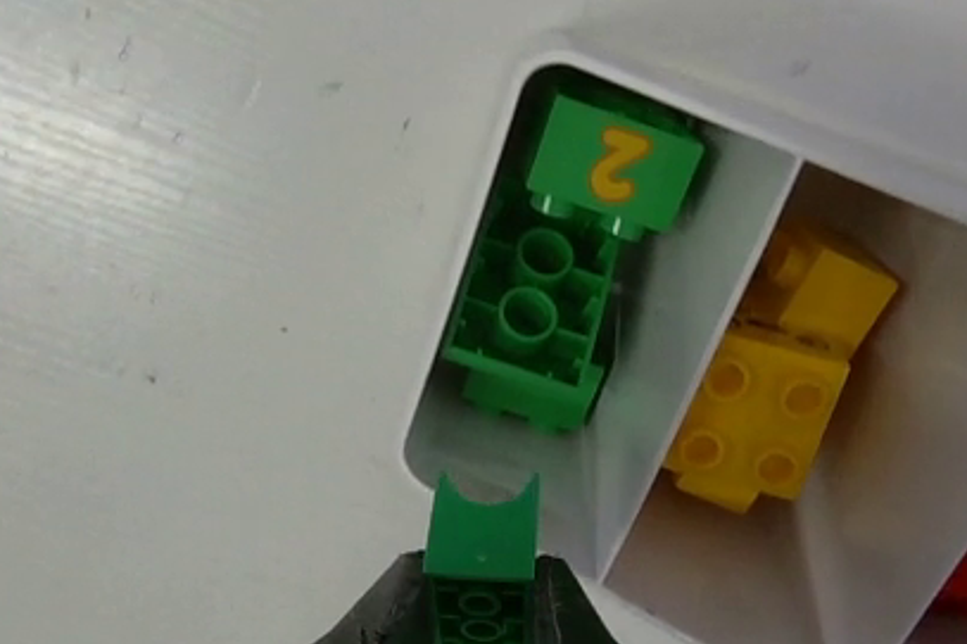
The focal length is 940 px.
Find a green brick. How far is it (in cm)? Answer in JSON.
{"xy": [616, 165], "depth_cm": 18.4}
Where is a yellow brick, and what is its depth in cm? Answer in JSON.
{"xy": [759, 417], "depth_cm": 18.8}
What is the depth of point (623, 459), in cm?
19.7
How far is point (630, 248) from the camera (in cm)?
23.3
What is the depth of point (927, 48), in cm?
22.8
